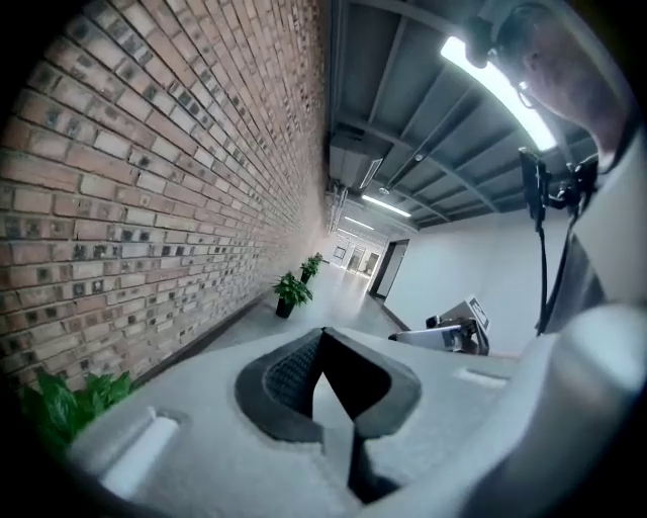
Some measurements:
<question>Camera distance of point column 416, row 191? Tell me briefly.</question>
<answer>Around 2.71 meters.</answer>
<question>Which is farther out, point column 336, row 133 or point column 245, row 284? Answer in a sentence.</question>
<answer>The farther one is point column 336, row 133.</answer>
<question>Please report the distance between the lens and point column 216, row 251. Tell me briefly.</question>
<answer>0.85 meters, roughly.</answer>
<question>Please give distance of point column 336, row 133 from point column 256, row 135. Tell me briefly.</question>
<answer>1.74 meters or so.</answer>
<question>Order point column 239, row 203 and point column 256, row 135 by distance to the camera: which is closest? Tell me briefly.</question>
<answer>Looks like point column 256, row 135.</answer>
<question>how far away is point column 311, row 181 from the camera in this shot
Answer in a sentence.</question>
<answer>It's about 2.37 meters away.</answer>
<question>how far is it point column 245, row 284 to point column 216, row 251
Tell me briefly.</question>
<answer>Straight line: 0.69 meters.</answer>
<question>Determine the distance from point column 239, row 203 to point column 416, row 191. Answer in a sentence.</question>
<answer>I'd say 3.21 meters.</answer>
